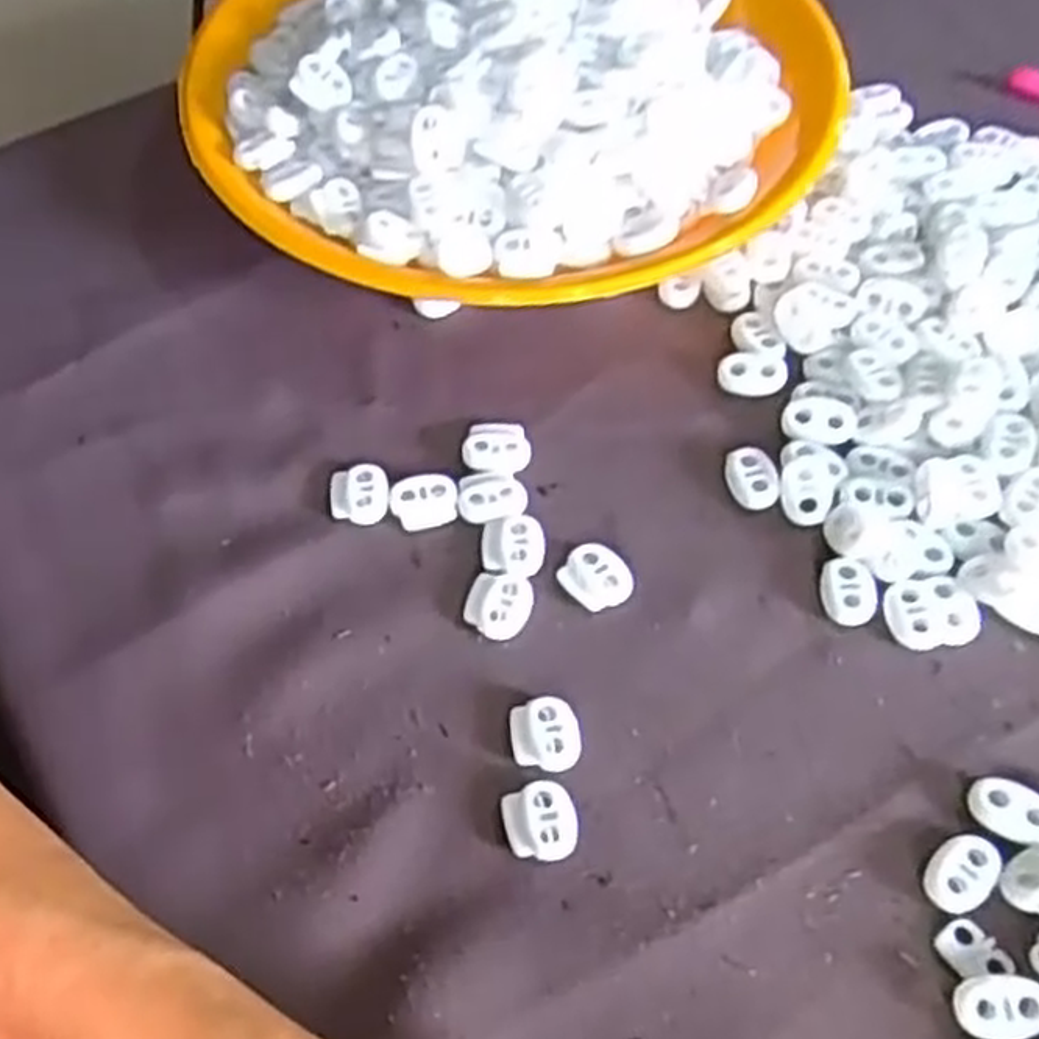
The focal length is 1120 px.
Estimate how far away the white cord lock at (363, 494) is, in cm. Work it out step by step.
Edge pixels: (360, 462), (360, 526)
Real size ≈ 2.1 cm
Apparent size = 526 − 462 = 64 px
Depth = focal length × real size / apparent size = 1120 × 2.1 / 64 = 36.8 cm
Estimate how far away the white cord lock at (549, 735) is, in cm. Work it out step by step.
Edge pixels: (545, 695), (545, 773)
Real size ≈ 2.2 cm
Apparent size = 773 − 695 = 78 px
Depth = focal length × real size / apparent size = 1120 × 2.2 / 78 = 31.6 cm
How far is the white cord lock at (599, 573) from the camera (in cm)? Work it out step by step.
Edge pixels: (567, 554), (628, 599)
Real size ≈ 2.4 cm
Apparent size = √((628 − 567)² + (599 − 554)²) = 76 px
Depth = focal length × real size / apparent size = 1120 × 2.4 / 76 = 35.4 cm
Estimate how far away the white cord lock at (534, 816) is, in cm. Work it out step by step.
Edge pixels: (539, 779), (539, 863)
Real size ≈ 2.3 cm
Apparent size = 863 − 779 = 84 px
Depth = focal length × real size / apparent size = 1120 × 2.3 / 84 = 30.7 cm
